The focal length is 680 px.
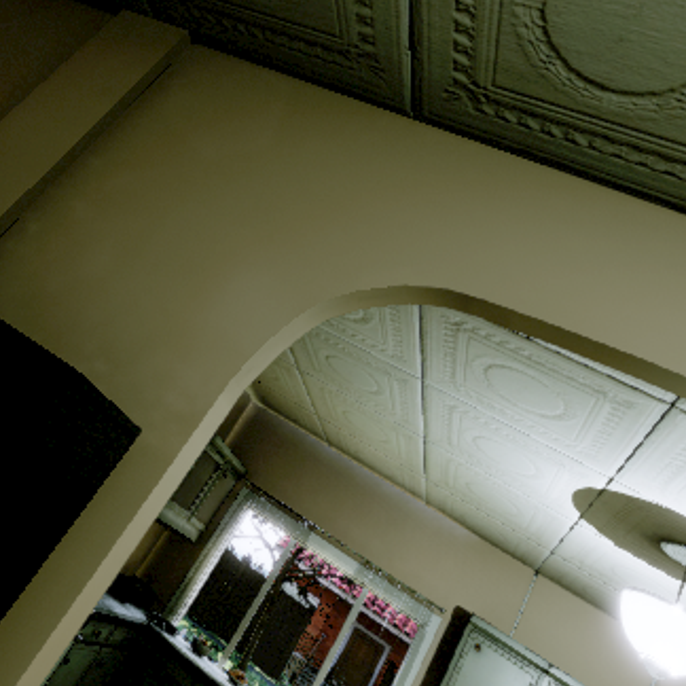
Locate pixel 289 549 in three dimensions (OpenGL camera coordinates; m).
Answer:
(-0.49, -1.73, -6.35)

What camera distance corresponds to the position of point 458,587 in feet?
19.9

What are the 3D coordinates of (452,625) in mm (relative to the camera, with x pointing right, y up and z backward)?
(856, -2178, -5956)

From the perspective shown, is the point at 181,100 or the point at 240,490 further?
the point at 240,490

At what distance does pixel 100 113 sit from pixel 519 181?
1.27m

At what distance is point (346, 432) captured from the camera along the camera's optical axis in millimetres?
5745

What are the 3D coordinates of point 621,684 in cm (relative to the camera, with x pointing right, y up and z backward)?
(206, -246, -568)

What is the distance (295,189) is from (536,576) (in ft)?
16.6

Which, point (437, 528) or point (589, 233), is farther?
point (437, 528)

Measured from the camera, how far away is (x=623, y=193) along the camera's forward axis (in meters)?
1.72

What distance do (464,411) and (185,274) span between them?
232 centimetres

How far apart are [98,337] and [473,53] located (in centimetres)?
117

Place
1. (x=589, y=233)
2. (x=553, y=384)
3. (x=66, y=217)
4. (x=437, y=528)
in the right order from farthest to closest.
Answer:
(x=437, y=528), (x=553, y=384), (x=66, y=217), (x=589, y=233)

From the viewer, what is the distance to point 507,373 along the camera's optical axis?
305 cm

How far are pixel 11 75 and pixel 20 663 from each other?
1781 millimetres

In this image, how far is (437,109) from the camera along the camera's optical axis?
1.81m

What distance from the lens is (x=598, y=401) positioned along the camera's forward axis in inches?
110

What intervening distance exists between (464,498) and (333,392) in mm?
1313

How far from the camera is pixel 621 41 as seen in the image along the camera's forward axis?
4.38 ft

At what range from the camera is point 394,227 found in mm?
1755

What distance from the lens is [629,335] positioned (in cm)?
157

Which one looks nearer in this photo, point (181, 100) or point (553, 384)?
point (181, 100)

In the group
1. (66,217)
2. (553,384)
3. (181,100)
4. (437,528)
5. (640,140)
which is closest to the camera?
(640,140)
